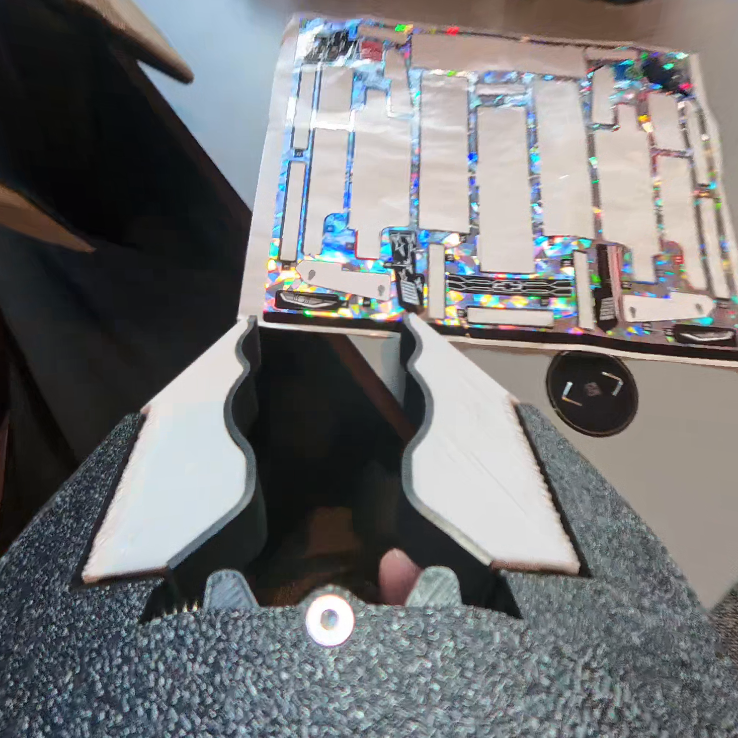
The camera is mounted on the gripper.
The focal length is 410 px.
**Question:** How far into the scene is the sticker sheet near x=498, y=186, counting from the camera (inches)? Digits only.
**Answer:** 7.1

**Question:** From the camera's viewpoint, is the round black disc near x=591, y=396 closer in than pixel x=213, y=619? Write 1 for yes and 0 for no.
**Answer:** 0

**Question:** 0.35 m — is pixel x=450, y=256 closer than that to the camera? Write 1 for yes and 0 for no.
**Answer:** 1

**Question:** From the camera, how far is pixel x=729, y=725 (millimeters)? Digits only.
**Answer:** 51

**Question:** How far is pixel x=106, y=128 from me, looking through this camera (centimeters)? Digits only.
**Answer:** 25.0

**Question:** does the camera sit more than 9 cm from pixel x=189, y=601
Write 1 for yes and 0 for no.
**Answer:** 0

